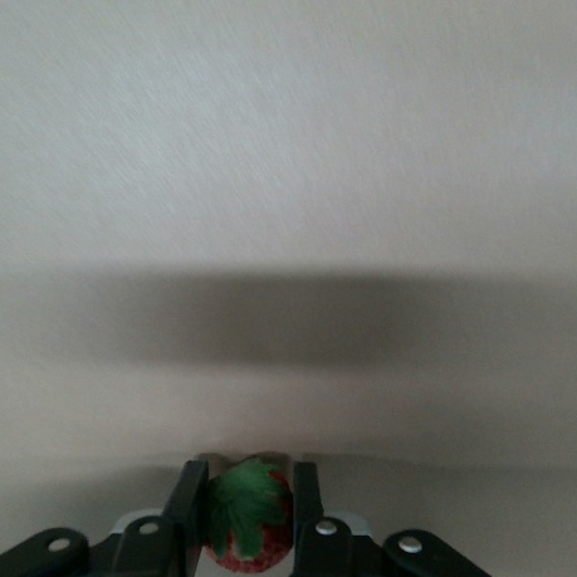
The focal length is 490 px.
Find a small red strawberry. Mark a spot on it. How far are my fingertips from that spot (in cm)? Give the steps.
Where the fingertips would meet: at (248, 491), depth: about 16.4 cm
Small red strawberry: at (248, 518), depth: about 13.3 cm
Forward = object depth - fingertip depth = 13.3 - 16.4 = -3.1 cm
Right of the fingertips: about 0.2 cm
Down from the fingertips: about -0.4 cm
Straight-line distance = sqrt(forward^2 + right^2 + down^2) = sqrt((-3.1)^2 + 0.2^2 + (-0.4)^2) = 3.1 cm
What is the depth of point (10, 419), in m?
0.16
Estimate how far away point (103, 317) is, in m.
0.15
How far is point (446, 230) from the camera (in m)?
0.15
